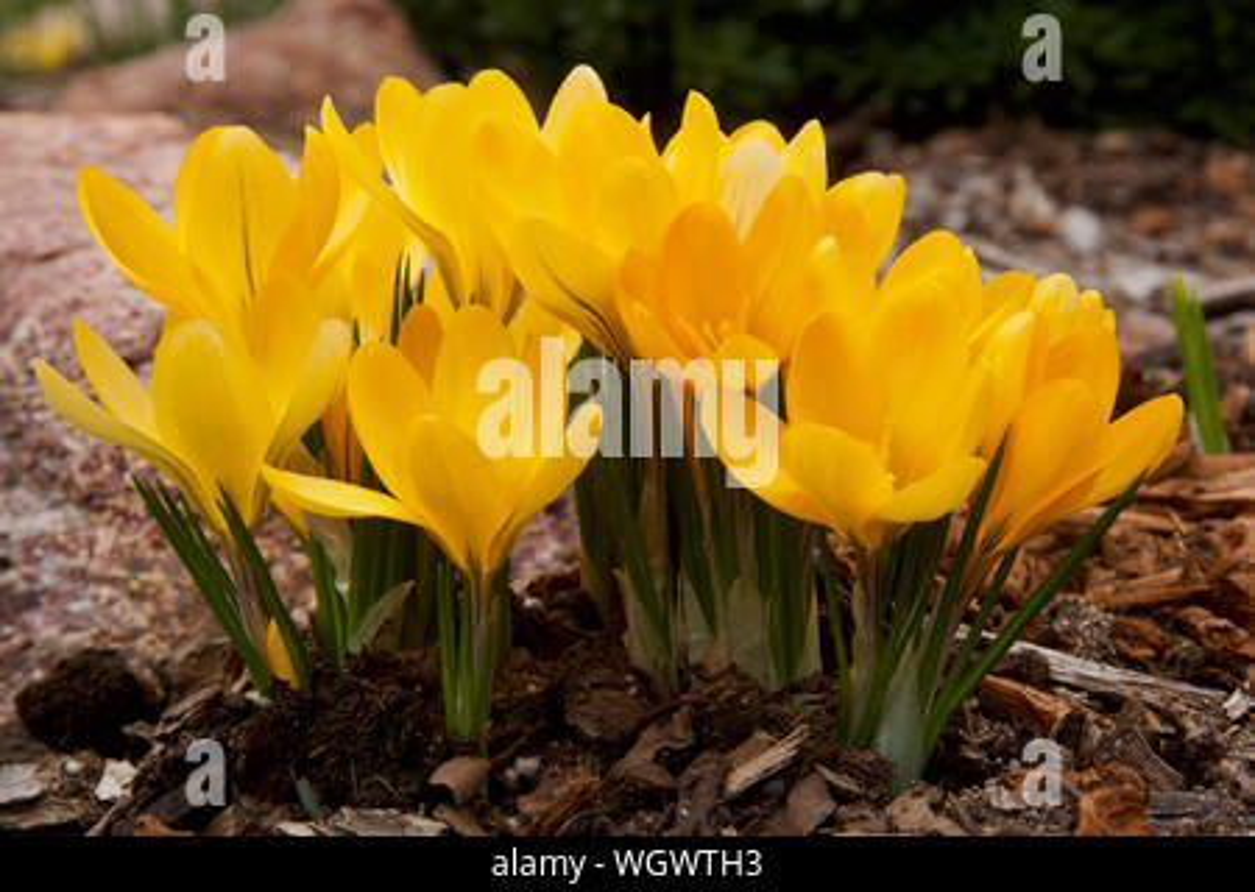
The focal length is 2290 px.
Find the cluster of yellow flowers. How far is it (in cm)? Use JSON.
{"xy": [598, 285], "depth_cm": 42.2}
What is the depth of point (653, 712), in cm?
45.6
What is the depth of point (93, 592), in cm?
58.7
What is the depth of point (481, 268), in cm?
45.7
